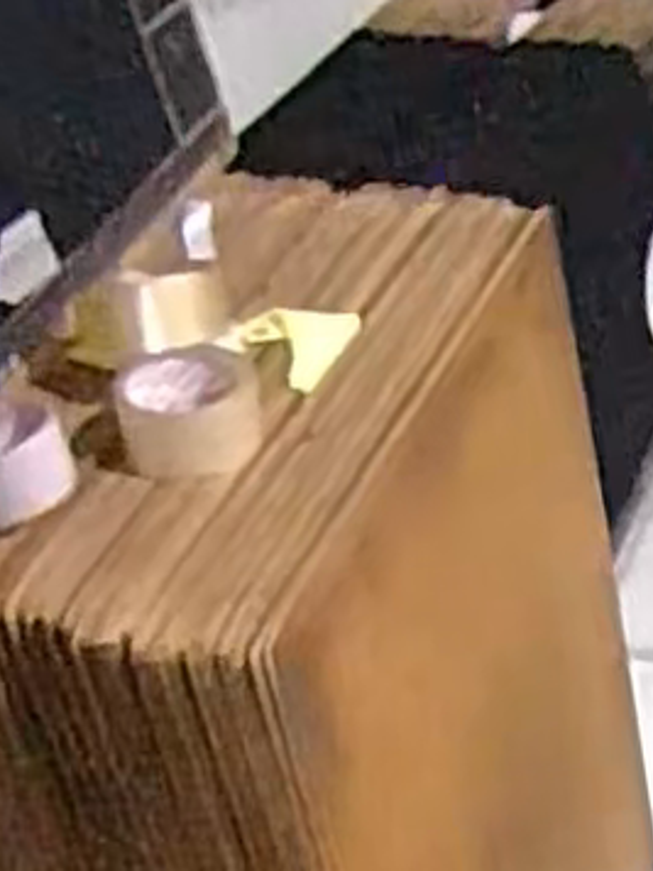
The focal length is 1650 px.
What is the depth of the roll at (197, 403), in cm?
109.8
